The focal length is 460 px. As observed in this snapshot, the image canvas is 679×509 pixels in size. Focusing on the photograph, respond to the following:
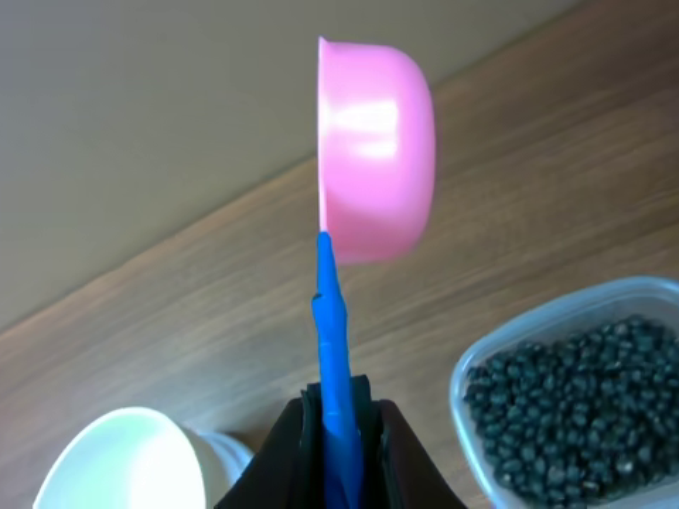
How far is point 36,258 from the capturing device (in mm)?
545

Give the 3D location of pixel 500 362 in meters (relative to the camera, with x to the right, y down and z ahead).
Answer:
(0.102, 0.068, 0.288)

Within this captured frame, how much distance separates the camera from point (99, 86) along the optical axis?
0.40 meters

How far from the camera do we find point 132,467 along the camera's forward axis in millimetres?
384

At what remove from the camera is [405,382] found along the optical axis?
1.233 ft

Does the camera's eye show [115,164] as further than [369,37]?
Yes

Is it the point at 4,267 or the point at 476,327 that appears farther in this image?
the point at 4,267

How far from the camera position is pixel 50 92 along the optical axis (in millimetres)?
389

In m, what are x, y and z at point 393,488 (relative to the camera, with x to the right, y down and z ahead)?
(0.007, 0.032, 0.062)

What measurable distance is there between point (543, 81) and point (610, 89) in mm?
60

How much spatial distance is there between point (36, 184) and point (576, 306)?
1.633ft

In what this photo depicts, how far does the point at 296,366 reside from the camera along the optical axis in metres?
0.42

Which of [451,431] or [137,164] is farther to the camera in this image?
[137,164]

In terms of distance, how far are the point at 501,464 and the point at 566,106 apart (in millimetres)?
323

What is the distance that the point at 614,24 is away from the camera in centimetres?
43.2

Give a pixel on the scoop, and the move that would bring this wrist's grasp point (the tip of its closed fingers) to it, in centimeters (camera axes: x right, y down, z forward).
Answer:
[376, 147], offset (1.0, -6.5, 3.4)

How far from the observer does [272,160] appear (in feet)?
1.72

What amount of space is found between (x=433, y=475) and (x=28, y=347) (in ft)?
2.26
